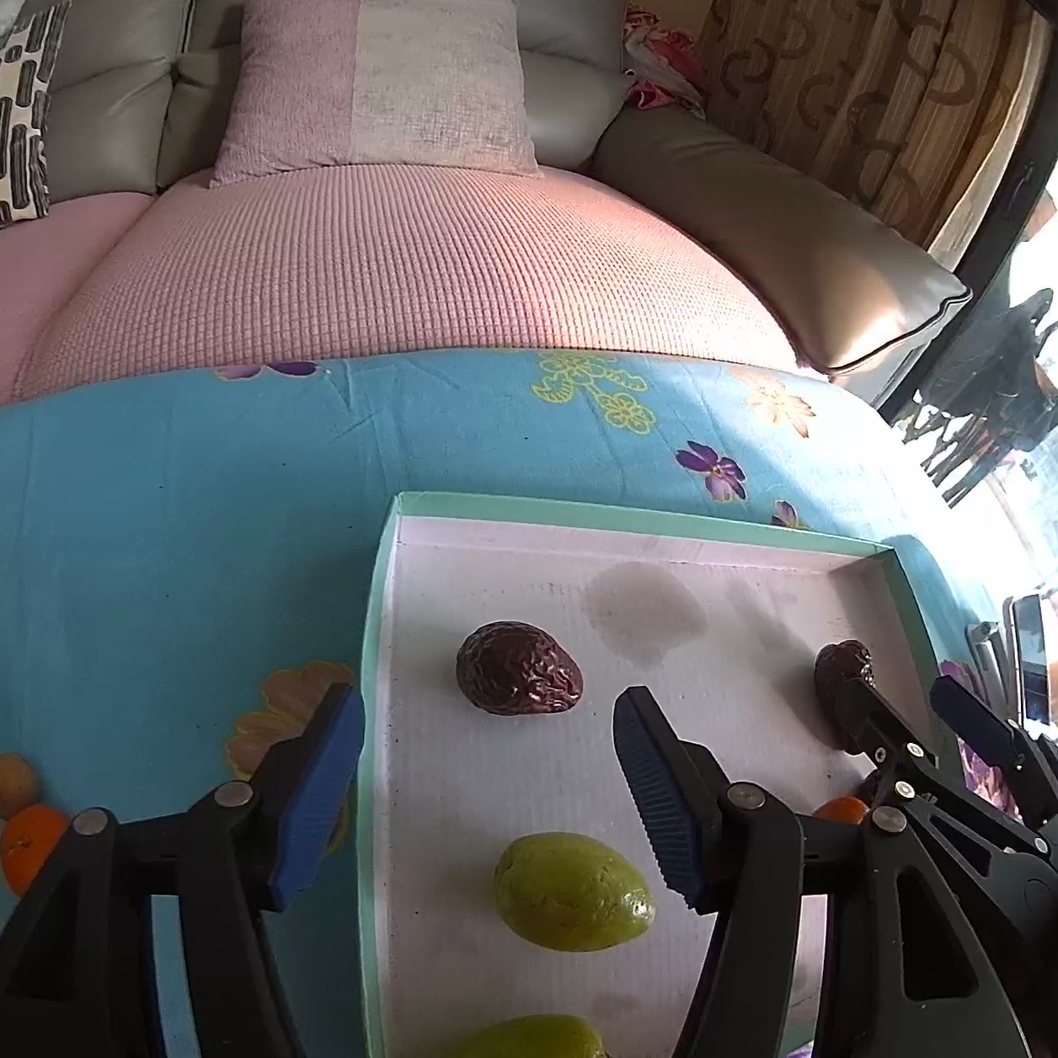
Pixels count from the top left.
**Quick one: depth of the green fruit at pixel (566, 892)?
(A) 0.210 metres (B) 0.121 metres (C) 0.040 metres (D) 0.070 metres**
B

**Tell me the width of the dark brown wrinkled fruit at pixel (515, 668) in the real world.
(A) 0.132 metres (B) 0.075 metres (C) 0.042 metres**
C

**I'd like the distance from the camera to the dark brown wrinkled fruit at pixel (515, 668).
(A) 0.318 metres (B) 0.162 metres**
B

